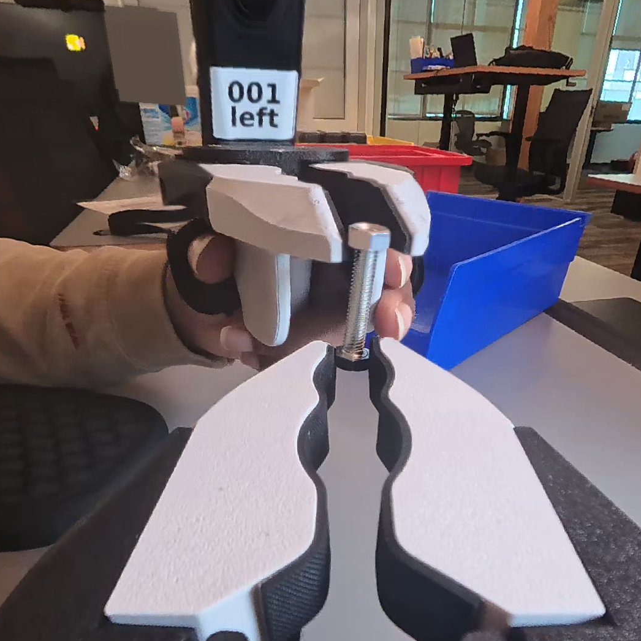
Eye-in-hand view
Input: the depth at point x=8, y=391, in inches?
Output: 13.7 inches
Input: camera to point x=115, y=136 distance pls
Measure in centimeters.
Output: 232.4 centimeters
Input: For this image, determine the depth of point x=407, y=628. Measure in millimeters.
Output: 70 millimeters
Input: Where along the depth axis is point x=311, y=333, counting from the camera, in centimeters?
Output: 21.5 centimeters
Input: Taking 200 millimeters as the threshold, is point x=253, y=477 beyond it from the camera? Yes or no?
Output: no
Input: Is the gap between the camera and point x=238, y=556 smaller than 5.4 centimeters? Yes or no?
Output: no
